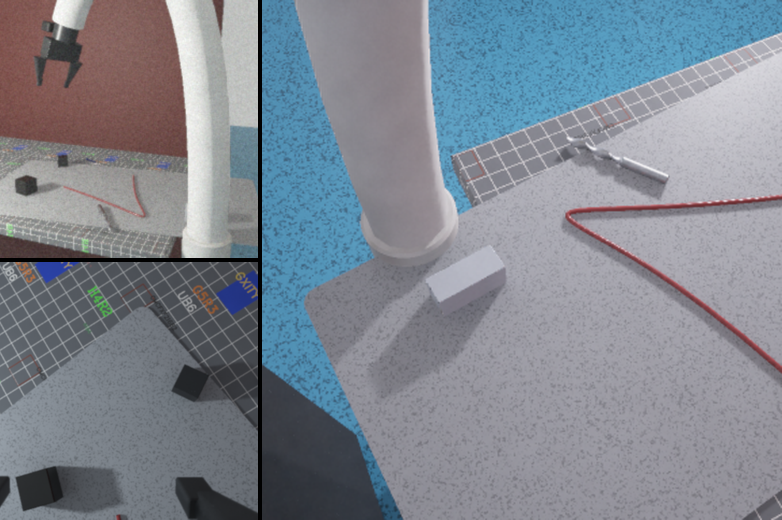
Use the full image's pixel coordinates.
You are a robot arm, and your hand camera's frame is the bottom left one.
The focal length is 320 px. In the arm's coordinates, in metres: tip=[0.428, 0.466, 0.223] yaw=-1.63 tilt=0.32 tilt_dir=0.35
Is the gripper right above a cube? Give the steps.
Cube: at (38, 487)
Where the gripper would land: (128, 458)
Gap right in the image ~ -0.093 m
Gap up in the image ~ -0.031 m
Image right, in the arm's axes = (cos(yaw), sin(yaw)) = (cos(-1.63), sin(-1.63)) = (-0.059, -0.998)
Image up, in the arm's axes = (-sin(yaw), cos(yaw)) = (0.998, -0.059)
Move = gap right * image right + gap up * image up = -0.093 * (-0.059, -0.998) + (-0.031) * (0.998, -0.059) = (-0.025, 0.095) m
Goal = tip + move = (0.428, 0.466) + (-0.025, 0.095) = (0.403, 0.561) m
Distance to move = sqrt((-0.025)**2 + 0.095**2) = 0.098 m
Lined up (within 0.02 m)? 0.098 >= 0.02, so no
